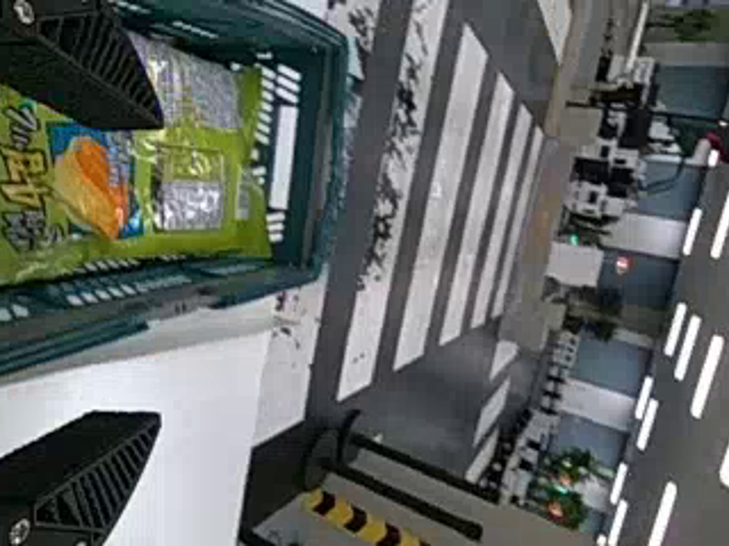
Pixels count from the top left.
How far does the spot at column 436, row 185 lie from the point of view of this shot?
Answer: about 3.20 meters
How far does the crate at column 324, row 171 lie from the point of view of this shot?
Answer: about 0.41 meters
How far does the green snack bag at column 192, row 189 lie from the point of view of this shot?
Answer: about 0.34 meters
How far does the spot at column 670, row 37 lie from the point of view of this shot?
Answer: about 12.11 meters
